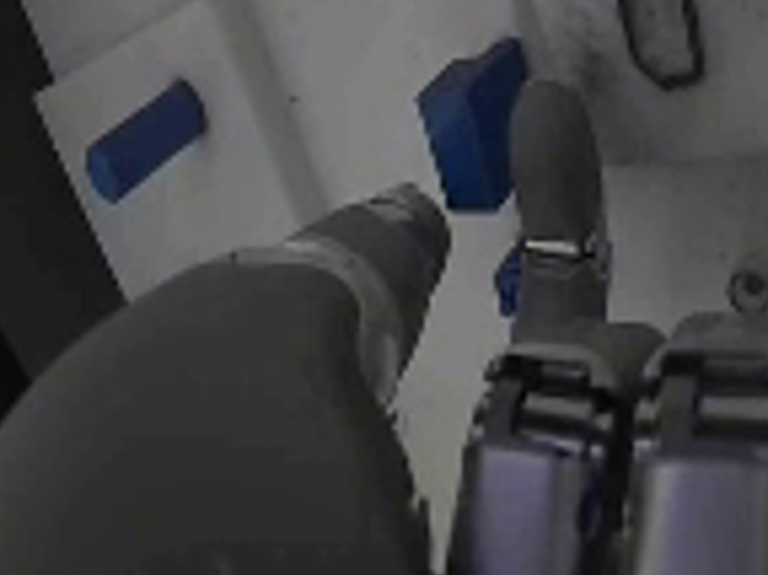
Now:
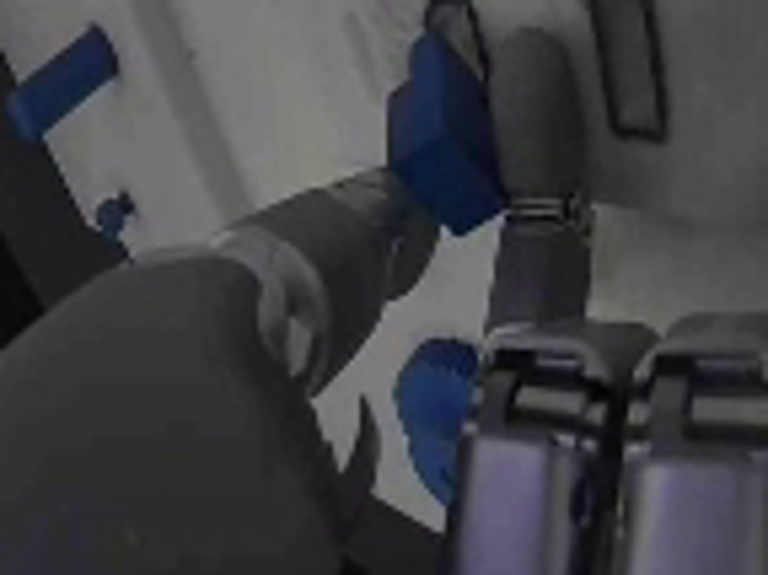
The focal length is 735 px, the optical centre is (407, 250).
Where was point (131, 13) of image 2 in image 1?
[227, 53]
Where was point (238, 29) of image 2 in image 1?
[358, 59]
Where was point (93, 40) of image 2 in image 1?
[178, 94]
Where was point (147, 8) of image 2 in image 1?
[245, 47]
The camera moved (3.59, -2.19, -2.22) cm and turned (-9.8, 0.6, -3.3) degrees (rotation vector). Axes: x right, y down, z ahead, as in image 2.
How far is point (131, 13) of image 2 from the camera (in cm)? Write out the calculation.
In image 1: (227, 53)
Lens distortion: too large to triangulate
Depth by eye ≈ 21.0 cm
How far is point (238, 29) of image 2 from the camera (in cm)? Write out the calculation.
In image 1: (358, 59)
Lens distortion: too large to triangulate
Depth by eye ≈ 20.1 cm
